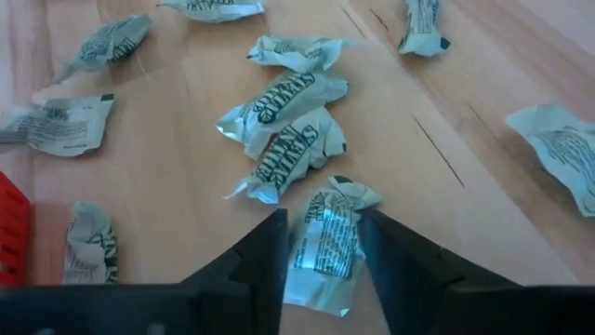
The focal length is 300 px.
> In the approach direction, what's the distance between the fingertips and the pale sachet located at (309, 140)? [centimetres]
Approximately 1.8 centimetres.
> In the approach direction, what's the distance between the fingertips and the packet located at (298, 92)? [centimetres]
Approximately 3.4 centimetres.
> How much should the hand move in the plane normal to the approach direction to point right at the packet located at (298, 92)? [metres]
In the gripper frame, pointing the fingers straight at the packet located at (298, 92) calls for a shift of 0.011 metres left and 0.043 metres up.
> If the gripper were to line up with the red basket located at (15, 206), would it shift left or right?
Confirmed: left.
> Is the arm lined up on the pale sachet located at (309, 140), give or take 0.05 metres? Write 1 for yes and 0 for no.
1
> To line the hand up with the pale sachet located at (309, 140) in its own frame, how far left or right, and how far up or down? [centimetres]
The gripper should go 0.7 centimetres left and 2.6 centimetres up.
